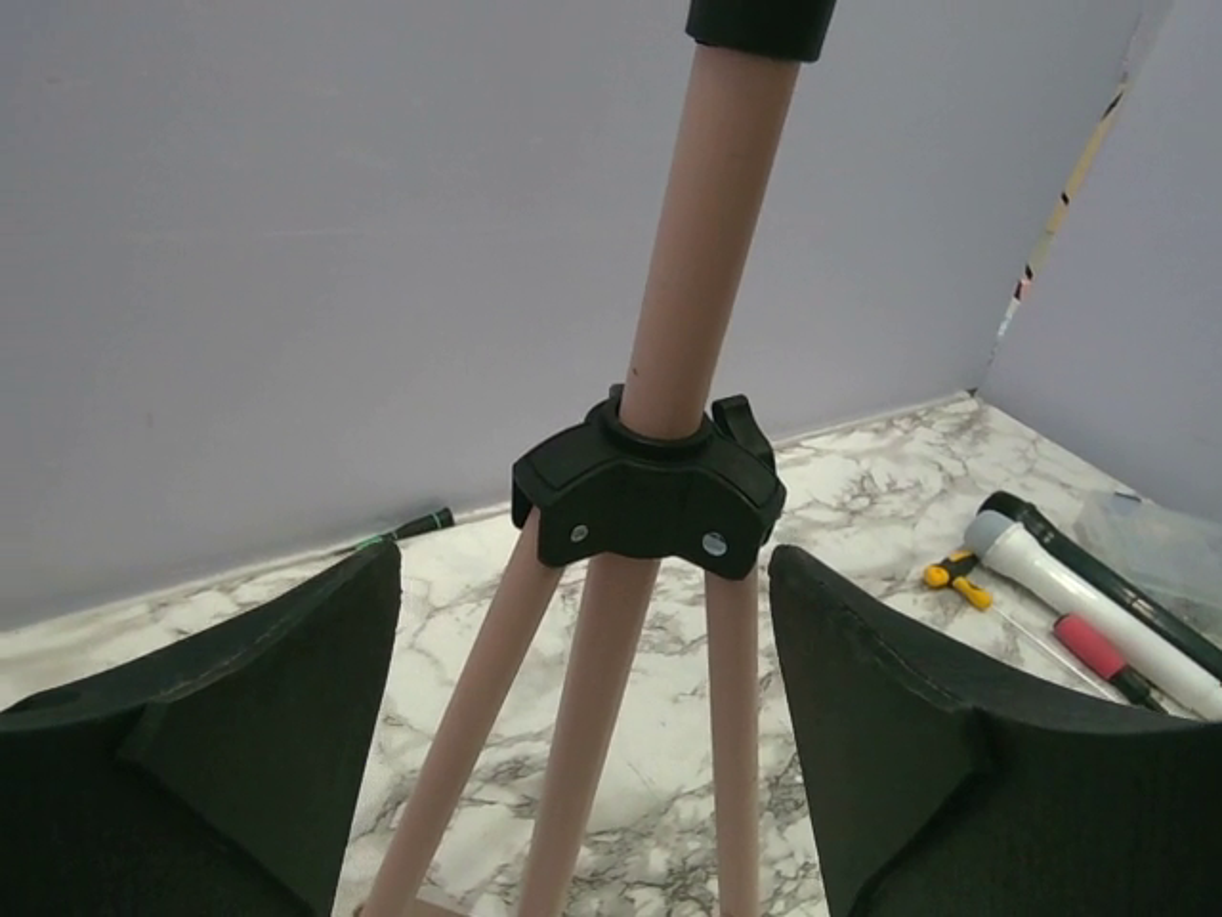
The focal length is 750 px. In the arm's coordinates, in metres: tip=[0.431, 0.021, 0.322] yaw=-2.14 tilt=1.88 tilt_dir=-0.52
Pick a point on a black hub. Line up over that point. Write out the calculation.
Black hub: at (652, 499)
Spot straight below the gripper: below the image
Error right in the image ≈ 0.014 m
Error up in the image ≈ 0.022 m
Image right, in the arm's axes = (cos(yaw), sin(yaw)) = (cos(-2.14), sin(-2.14)) = (-0.539, -0.842)
Image up, in the arm's axes = (-sin(yaw), cos(yaw)) = (0.842, -0.539)
Move = error right × image right + error up × image up = 0.014 × (-0.539, -0.842) + 0.022 × (0.842, -0.539) = (0.011, -0.024) m
Goal = tip + move = (0.431, 0.021) + (0.011, -0.024) = (0.442, -0.003) m
Length of the move = √(0.011² + (-0.024)²) = 0.026 m
Lined up to begin with (within 0.02 m)? 0.026 ≥ 0.02, so no
